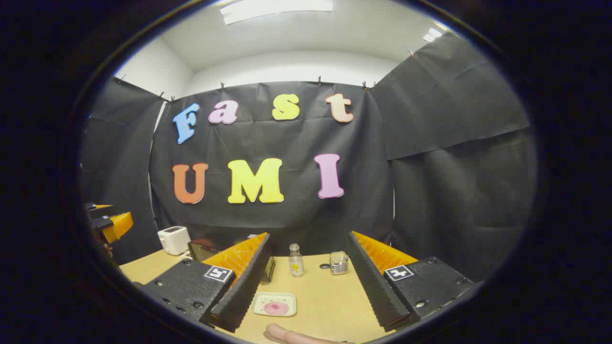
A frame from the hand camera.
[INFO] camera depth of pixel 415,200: 28 inches
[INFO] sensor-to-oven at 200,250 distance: 18 inches
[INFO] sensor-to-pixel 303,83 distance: 41 inches
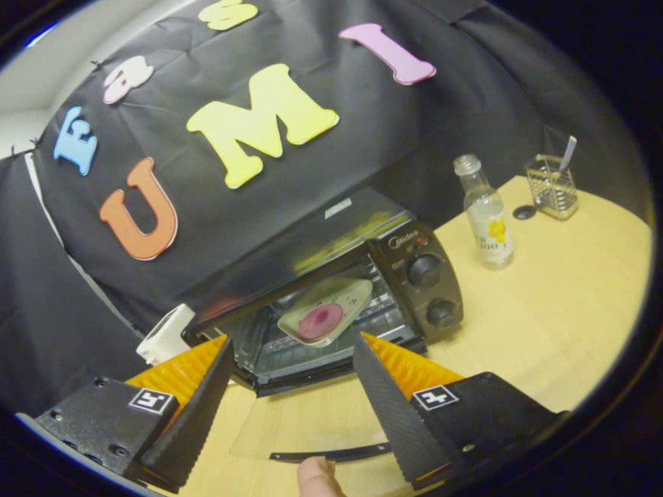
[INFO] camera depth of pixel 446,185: 23 inches
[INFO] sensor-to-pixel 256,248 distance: 24 inches
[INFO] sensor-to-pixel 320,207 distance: 23 inches
